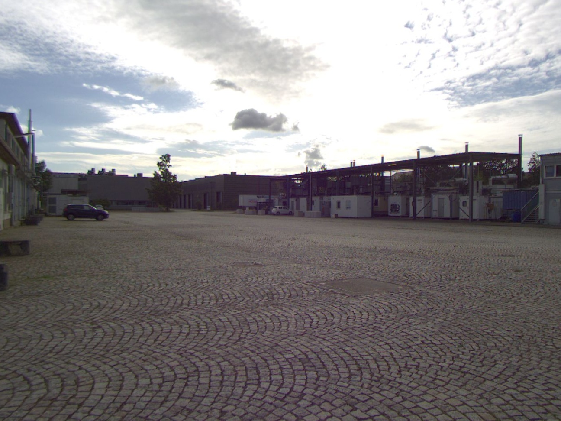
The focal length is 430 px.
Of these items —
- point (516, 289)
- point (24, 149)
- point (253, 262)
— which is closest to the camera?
point (516, 289)

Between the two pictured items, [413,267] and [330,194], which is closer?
[413,267]

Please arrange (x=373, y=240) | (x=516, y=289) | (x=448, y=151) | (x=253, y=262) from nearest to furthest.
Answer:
(x=516, y=289) → (x=253, y=262) → (x=373, y=240) → (x=448, y=151)

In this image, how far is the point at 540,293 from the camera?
6.90 m

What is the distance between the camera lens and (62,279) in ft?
26.2

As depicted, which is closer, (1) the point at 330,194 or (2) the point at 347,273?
(2) the point at 347,273

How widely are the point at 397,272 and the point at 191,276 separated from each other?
164 inches

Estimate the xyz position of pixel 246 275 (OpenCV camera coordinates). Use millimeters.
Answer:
(-659, 1240, 8486)

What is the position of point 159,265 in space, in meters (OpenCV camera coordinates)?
(-2.86, 1.25, 10.16)

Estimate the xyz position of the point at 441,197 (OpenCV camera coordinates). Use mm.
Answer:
(18585, -1437, 48760)

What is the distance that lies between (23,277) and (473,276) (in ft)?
28.5

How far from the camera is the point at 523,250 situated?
1302cm

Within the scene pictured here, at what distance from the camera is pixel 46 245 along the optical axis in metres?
14.0

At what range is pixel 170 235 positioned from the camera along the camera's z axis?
2062 cm

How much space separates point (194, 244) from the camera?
51.9 feet

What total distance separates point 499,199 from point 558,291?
44237mm

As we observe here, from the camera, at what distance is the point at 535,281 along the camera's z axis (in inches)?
316

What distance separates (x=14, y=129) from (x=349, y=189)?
44.5 meters

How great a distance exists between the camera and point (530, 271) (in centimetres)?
904

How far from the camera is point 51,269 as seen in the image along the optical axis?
9.26 metres

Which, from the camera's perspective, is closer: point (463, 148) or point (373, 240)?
point (373, 240)

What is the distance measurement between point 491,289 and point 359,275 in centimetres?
237

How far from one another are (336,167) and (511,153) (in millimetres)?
24321
